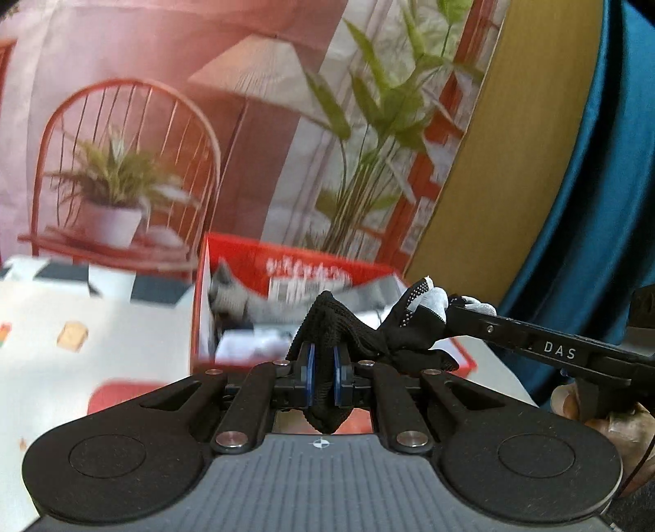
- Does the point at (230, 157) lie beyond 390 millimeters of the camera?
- Yes.
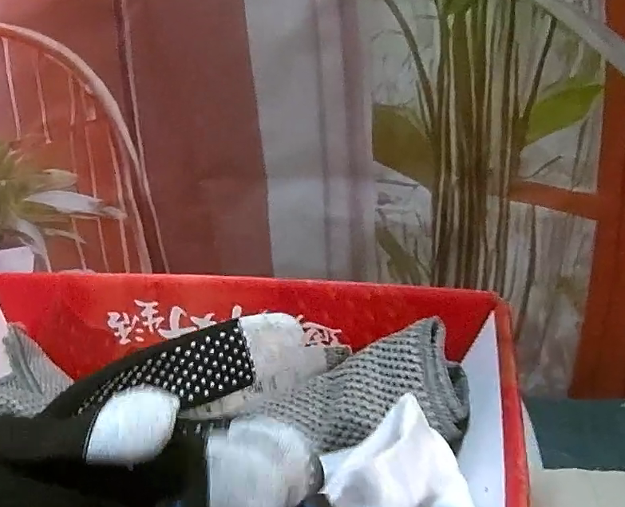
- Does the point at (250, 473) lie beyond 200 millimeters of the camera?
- No.
